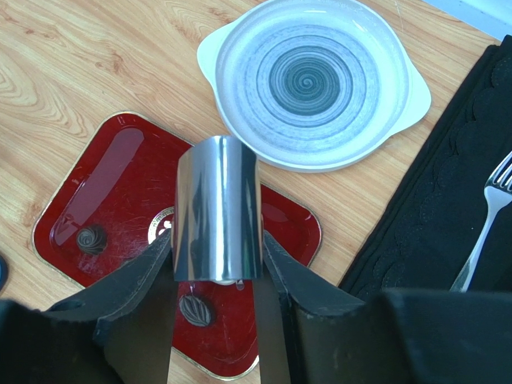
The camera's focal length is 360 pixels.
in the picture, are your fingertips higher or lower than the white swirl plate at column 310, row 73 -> Lower
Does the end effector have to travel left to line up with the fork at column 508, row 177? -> Nope
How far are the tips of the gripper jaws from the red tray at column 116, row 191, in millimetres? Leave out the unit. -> 230
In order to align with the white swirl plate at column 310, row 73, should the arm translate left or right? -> right
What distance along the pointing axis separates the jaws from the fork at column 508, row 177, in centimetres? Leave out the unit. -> 13.7
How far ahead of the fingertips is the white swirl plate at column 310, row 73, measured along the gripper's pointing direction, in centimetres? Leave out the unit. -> 24.1
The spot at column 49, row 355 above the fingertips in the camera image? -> Nope
